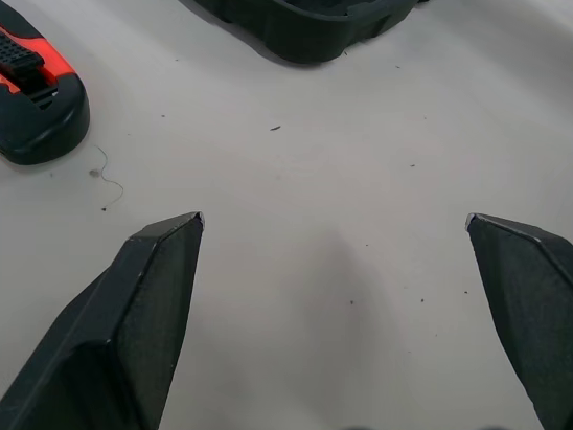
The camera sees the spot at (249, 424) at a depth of 10.3 centimetres.
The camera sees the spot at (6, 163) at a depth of 13.1 centimetres.
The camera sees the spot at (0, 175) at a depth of 12.8 centimetres.
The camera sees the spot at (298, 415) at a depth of 11.0 centimetres.
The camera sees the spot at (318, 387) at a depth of 11.7 centimetres.
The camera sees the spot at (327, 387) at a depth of 11.7 centimetres.
